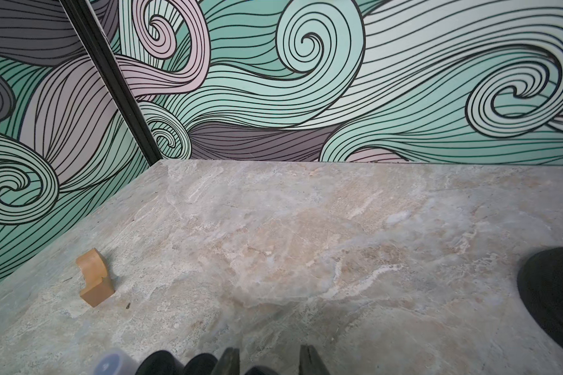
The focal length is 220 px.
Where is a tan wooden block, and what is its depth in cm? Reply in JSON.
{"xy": [99, 290], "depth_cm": 23.7}
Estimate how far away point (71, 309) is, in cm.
24.2
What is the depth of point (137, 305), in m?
0.232
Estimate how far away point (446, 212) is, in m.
0.242
